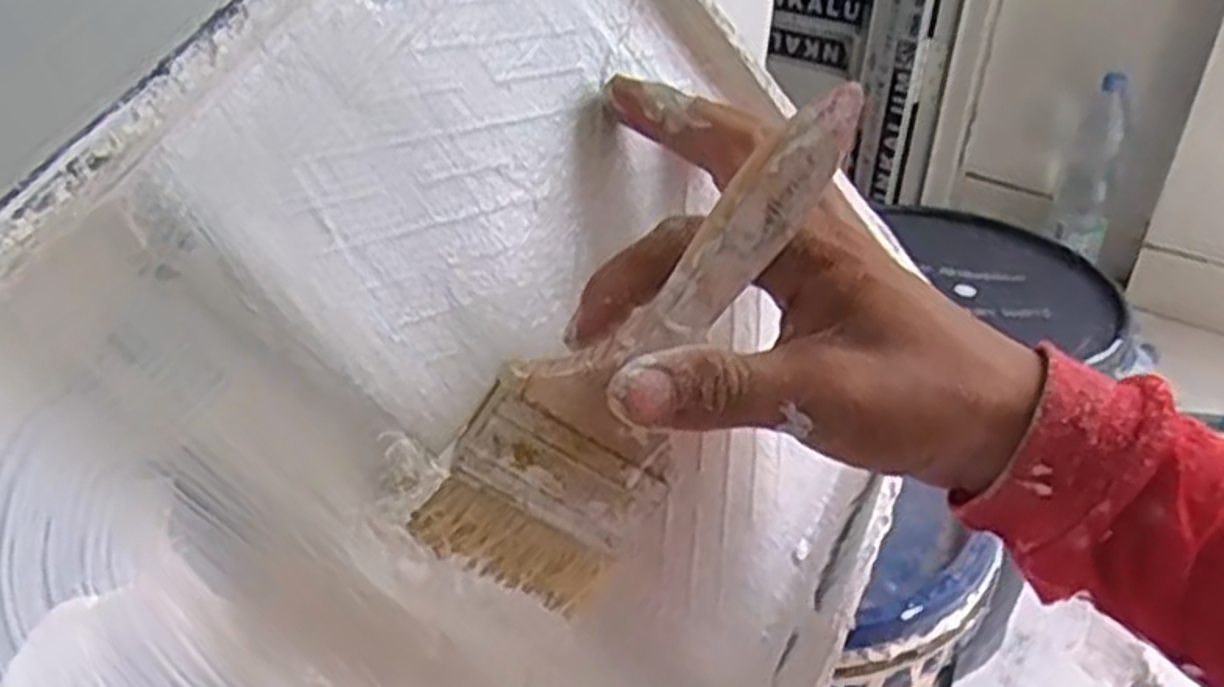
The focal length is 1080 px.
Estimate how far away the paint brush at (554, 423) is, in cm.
30.7
